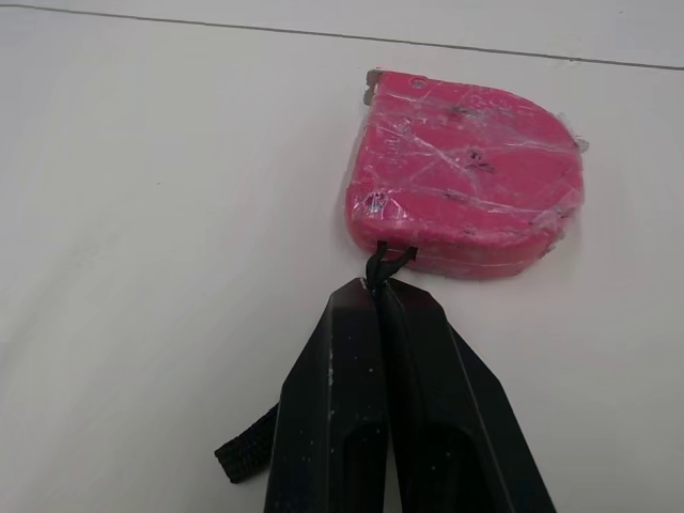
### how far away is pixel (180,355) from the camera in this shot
~9.8 cm

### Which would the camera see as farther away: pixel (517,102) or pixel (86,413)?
pixel (517,102)

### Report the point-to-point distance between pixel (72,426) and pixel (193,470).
~2.9 cm

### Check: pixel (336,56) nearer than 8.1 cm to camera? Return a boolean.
false

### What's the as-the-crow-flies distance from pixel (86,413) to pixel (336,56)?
~14.6 cm

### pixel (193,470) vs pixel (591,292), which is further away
pixel (591,292)

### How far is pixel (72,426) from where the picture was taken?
~9.0 cm

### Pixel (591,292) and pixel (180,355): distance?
~10.4 cm

